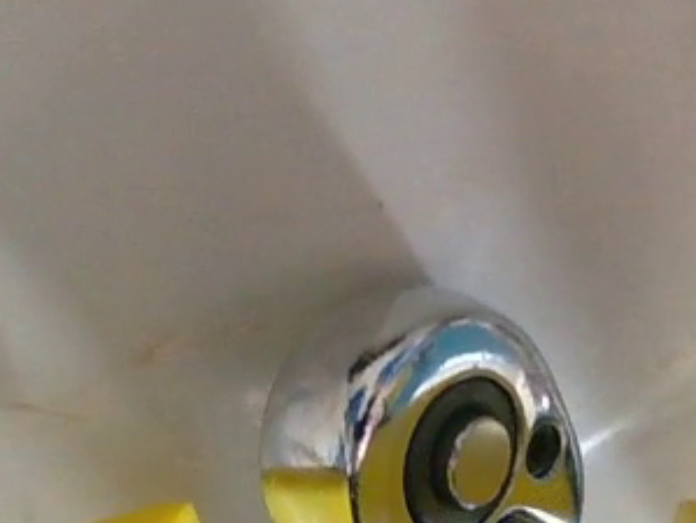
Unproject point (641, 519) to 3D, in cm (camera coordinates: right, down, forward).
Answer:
(3.4, 3.0, 10.6)

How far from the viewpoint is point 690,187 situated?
0.09m

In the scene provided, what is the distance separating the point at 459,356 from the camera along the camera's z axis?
8.3 cm

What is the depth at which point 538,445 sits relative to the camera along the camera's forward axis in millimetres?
90

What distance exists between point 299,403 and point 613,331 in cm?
3.4

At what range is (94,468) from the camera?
98mm

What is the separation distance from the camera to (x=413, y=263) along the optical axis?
0.09 meters

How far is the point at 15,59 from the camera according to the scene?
80 mm

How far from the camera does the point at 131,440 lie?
0.319 feet

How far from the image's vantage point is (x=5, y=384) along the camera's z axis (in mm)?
94

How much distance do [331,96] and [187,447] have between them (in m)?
0.04

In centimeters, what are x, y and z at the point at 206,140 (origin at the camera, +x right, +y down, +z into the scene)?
(-1.3, -1.1, 8.4)

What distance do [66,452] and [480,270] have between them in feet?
0.15

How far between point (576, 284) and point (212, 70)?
42 mm

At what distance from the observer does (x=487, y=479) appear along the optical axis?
87 mm

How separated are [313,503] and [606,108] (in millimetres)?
46

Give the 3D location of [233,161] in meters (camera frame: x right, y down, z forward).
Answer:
(-0.010, -0.009, 0.085)

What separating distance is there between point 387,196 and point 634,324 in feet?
0.10
